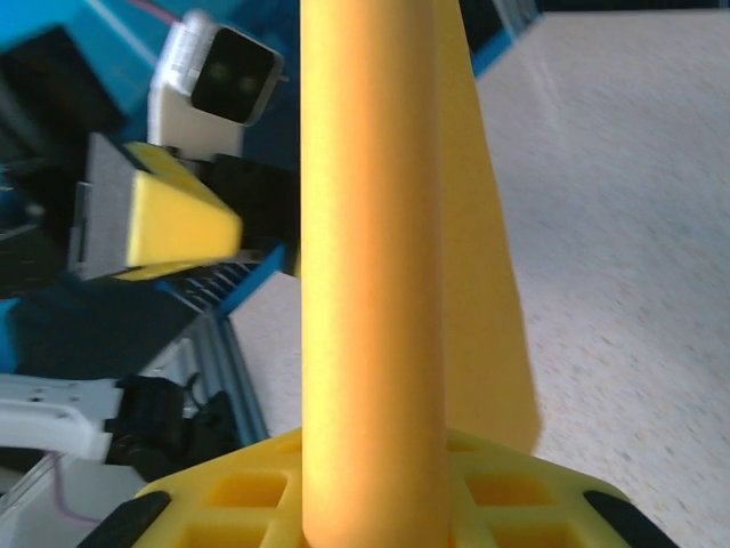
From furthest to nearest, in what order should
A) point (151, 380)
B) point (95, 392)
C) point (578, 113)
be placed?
point (578, 113)
point (151, 380)
point (95, 392)

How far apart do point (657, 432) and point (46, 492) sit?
878 mm

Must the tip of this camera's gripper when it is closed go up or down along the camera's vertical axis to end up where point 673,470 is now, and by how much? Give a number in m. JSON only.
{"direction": "down", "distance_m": 0.090}

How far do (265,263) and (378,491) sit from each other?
29.74 inches

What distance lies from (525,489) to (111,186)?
0.167m

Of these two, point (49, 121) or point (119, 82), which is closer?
point (49, 121)

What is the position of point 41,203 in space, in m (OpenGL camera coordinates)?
(-0.194, 0.045, -0.263)

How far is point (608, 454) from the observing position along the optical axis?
31.3 cm

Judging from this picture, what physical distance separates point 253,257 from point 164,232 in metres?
0.129

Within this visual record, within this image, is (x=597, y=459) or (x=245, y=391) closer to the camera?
(x=597, y=459)

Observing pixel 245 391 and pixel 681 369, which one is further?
pixel 245 391

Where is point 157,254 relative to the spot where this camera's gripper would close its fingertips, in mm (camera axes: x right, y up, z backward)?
(-75, 43, -64)

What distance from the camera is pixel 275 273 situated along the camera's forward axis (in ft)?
2.372

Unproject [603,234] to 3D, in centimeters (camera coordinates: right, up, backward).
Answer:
(22.3, 4.1, -41.7)

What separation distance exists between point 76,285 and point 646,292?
744mm

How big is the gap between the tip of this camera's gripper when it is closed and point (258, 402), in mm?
505

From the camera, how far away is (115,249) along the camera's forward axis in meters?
0.163

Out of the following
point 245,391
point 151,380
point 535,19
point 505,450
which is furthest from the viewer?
point 535,19

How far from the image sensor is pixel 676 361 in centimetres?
32.2

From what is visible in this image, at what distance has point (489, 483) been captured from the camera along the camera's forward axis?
0.070 metres

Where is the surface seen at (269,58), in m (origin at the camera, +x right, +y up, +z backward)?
(-0.050, 0.113, -0.228)

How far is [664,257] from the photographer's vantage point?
14.63 inches

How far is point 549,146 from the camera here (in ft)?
1.737

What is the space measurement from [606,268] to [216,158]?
0.339m

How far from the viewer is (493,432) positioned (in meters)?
0.143

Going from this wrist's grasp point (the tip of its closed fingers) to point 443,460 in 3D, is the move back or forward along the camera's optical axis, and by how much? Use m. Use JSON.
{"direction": "back", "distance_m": 0.036}

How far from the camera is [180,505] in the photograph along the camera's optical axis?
0.061m
